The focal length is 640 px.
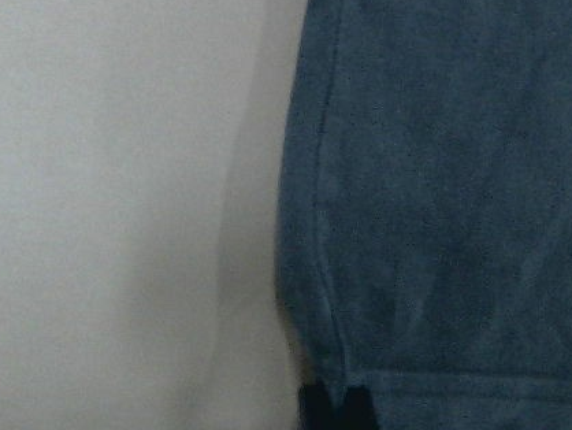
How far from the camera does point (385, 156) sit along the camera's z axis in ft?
0.62

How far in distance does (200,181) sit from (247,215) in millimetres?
17

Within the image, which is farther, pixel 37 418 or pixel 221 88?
pixel 221 88

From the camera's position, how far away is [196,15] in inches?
7.31

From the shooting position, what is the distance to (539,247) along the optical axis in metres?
0.20

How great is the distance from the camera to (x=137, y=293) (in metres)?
0.17

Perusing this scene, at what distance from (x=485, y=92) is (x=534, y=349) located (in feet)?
0.27

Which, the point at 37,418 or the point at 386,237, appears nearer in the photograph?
the point at 37,418

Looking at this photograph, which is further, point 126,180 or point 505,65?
point 505,65

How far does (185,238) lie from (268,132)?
40 millimetres

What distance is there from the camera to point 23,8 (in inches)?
6.77

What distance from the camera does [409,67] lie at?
19.5cm

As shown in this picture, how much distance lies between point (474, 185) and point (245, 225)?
0.233 feet

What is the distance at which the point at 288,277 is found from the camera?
18.5 centimetres

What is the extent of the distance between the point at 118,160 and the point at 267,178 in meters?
0.04

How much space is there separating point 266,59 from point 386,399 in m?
0.11

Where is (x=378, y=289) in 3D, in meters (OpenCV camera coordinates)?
(0.027, 0.022, 0.188)

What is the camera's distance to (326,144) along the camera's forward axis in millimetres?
188

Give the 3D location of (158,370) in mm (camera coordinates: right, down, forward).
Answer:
(-35, 43, 176)

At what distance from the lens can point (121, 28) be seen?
179 millimetres

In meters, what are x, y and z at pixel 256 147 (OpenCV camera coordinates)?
(-0.009, -0.020, 0.189)
